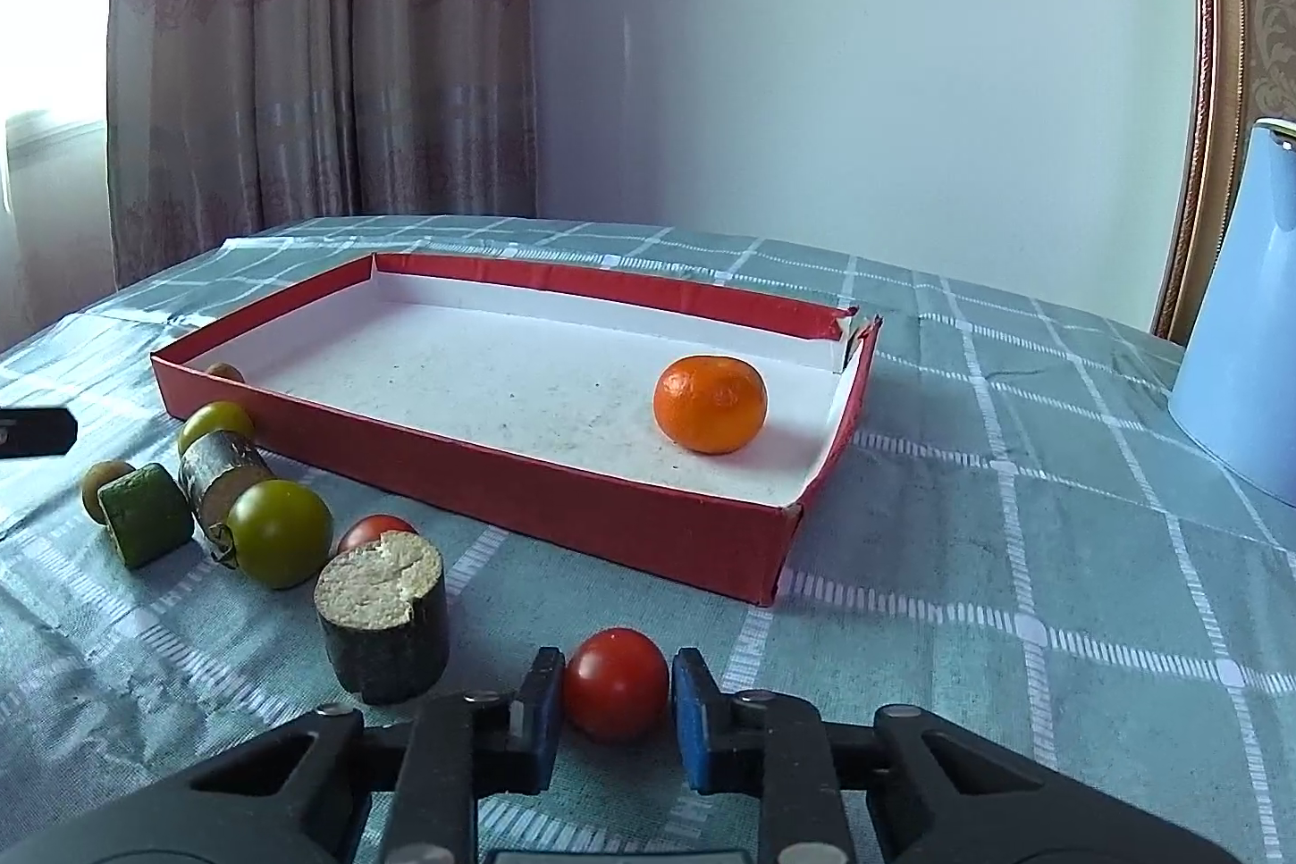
width across the orange mandarin at pixel (x=711, y=404) - 4.5 centimeters
the red box at pixel (x=536, y=505) depth - 20.9 centimeters
d(the red box at pixel (x=536, y=505), the red cherry tomato at pixel (x=617, y=683)) - 8.6 centimeters
d(the green checked tablecloth at pixel (x=1027, y=581), the orange mandarin at pixel (x=711, y=404)) - 13.5 centimeters
